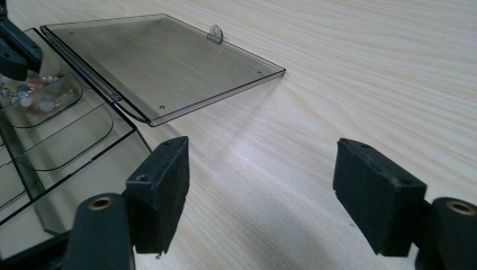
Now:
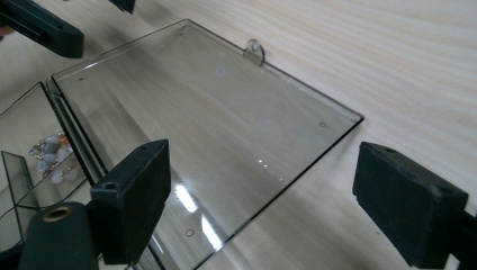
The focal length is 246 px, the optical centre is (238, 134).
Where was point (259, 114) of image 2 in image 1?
[215, 70]
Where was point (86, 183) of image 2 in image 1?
[62, 114]
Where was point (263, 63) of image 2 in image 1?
[222, 41]
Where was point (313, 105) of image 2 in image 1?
[254, 65]
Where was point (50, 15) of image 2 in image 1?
moved
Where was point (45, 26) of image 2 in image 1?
moved
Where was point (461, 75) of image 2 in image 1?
[343, 53]
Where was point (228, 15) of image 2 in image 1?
[198, 14]
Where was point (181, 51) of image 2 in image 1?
[157, 33]
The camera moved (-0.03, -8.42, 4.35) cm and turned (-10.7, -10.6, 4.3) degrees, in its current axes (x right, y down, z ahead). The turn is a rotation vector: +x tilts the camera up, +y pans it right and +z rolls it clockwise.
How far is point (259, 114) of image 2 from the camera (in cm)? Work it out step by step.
In image 1: (215, 70)
Lens distortion: small
Without the rotation = (215, 70) rotated by (10.7, 10.6, -4.3) degrees = (254, 18)
Shift in y = 18 - 114 = -96 px
Pixels from centre = 18 - 134 = -116 px
Depth = (focal length · move down - pixels from centre · move ahead) / shift = (246 · (-8.42) - (-116) · 4.35) / (-96) = (-2071.32 - (-504.6)) / (-96) = -1566.72 / (-96) = 16.3 cm
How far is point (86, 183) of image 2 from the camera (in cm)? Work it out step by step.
In image 1: (62, 114)
Lens distortion: small
Without the rotation = (62, 114) rotated by (10.7, 10.6, -4.3) degrees = (117, 82)
Shift in y = 82 - 183 = -101 px
Pixels from centre = 82 - 134 = -52 px
Depth = (focal length · move down - pixels from centre · move ahead) / shift = (246 · (-8.42) - (-52) · 4.35) / (-101) = (-2071.32 - (-226.2)) / (-101) = -1845.12 / (-101) = 18.3 cm
